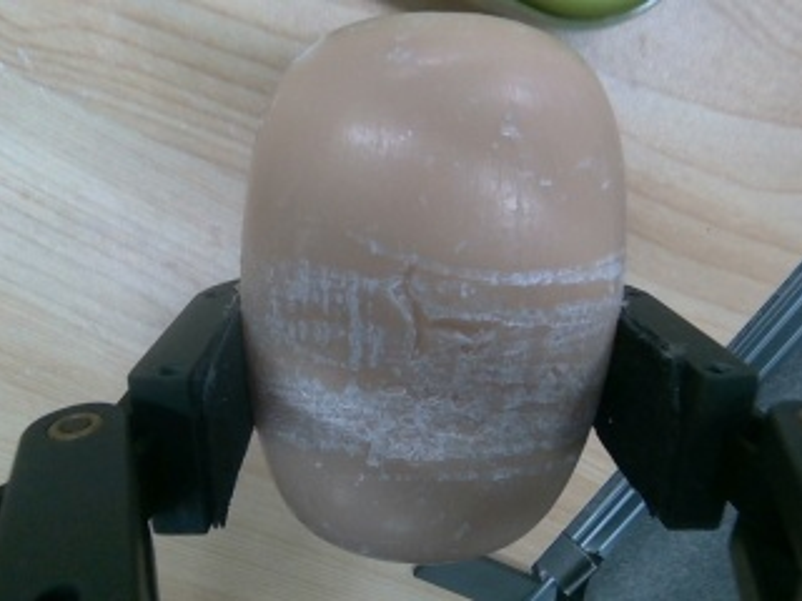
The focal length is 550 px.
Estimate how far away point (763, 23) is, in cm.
12.6
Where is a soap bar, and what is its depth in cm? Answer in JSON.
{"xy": [434, 239], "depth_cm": 6.8}
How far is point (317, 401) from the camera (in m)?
0.079
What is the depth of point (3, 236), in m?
0.148
